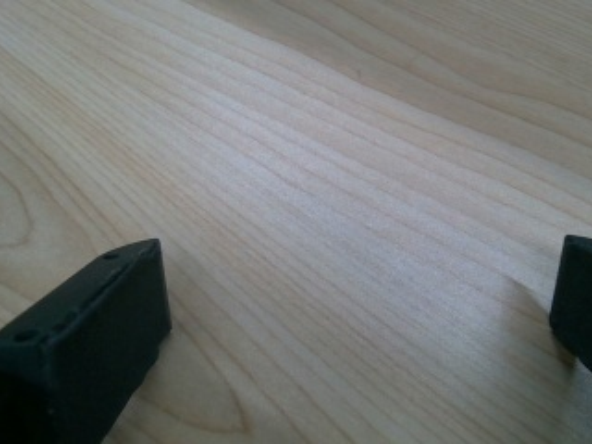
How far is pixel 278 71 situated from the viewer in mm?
137

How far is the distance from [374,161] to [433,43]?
5.7 cm

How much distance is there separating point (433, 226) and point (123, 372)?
0.080 m

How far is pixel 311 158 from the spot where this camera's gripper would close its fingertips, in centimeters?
2.9

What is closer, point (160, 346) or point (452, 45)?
point (160, 346)

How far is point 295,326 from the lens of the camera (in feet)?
0.318

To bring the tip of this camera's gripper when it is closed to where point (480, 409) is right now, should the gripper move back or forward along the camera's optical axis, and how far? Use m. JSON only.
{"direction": "back", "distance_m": 0.026}

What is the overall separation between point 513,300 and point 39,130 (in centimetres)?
14.6

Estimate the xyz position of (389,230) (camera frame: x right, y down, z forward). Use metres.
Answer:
(0.025, 0.002, 0.107)

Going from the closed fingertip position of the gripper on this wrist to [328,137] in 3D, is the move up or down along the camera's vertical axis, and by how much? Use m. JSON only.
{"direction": "up", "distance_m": 0.032}

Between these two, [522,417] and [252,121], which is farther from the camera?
[252,121]

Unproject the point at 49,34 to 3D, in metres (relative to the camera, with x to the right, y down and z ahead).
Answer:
(-0.089, -0.068, 0.151)

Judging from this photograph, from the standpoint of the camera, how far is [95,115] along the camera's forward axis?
0.432 feet

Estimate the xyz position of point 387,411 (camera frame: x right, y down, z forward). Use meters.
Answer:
(0.020, 0.042, 0.087)

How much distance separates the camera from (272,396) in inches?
3.55

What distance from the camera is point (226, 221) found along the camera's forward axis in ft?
0.365

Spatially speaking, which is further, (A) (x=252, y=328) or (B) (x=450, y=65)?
(B) (x=450, y=65)

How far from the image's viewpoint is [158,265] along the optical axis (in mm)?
81

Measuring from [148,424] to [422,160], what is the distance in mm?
97

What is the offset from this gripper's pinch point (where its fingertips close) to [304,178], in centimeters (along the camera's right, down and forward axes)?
(-1.4, -1.9, 0.5)

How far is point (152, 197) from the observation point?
0.382ft

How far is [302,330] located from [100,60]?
117 mm

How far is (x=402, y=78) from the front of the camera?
13.2cm

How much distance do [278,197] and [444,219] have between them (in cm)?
4.6

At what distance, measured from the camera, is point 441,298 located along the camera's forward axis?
0.319ft

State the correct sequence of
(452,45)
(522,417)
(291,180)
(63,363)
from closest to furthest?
(63,363)
(522,417)
(291,180)
(452,45)

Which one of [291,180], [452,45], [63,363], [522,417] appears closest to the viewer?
[63,363]
